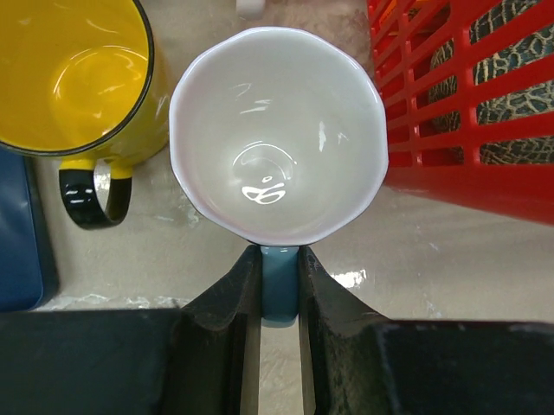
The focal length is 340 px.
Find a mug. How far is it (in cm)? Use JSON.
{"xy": [278, 131], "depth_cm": 15.0}
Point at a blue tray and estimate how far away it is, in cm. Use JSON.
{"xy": [28, 265], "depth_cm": 21.7}
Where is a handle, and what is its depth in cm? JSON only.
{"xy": [80, 198], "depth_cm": 15.0}
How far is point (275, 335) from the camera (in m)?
0.243
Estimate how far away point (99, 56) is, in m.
0.209
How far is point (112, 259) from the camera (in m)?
0.227
